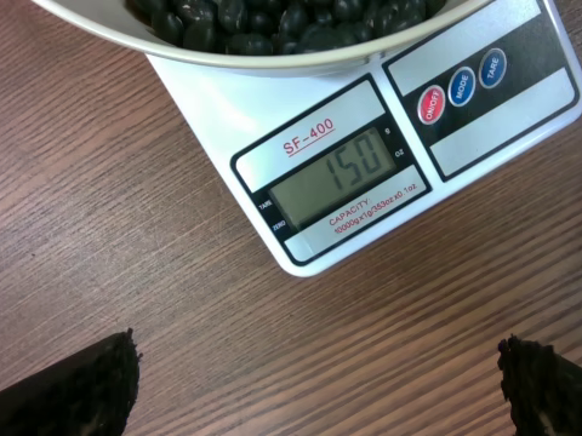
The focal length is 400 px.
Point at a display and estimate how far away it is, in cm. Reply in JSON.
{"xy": [335, 177], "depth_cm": 16.5}
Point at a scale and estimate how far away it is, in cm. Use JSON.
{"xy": [343, 149], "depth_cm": 16.3}
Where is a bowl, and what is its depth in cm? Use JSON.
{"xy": [112, 29], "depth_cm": 7.7}
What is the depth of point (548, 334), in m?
0.193
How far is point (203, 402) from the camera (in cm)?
19.6
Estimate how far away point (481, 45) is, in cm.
15.8
